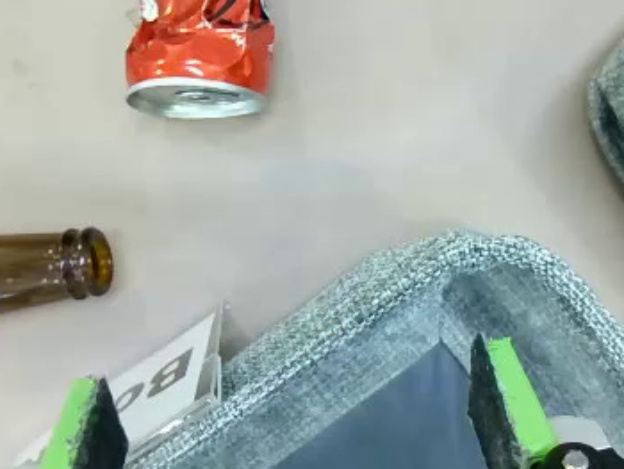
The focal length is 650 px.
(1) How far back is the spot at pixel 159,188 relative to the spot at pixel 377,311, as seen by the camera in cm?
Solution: 8.7
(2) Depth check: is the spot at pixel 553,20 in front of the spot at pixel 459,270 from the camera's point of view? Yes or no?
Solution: No
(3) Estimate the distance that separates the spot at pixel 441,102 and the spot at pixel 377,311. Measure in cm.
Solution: 11.2
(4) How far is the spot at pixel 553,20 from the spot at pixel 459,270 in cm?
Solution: 13.5
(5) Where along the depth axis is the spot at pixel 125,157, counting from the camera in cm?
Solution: 26.1
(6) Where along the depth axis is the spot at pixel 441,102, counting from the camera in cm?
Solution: 25.1
